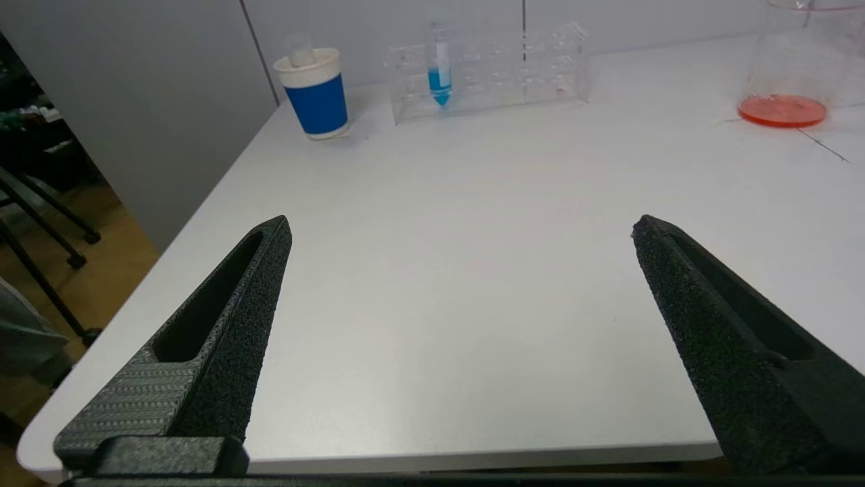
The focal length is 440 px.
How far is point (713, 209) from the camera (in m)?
0.331
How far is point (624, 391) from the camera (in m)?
0.229
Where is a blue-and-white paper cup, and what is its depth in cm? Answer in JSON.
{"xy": [311, 82], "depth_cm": 50.3}
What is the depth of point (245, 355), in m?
0.090
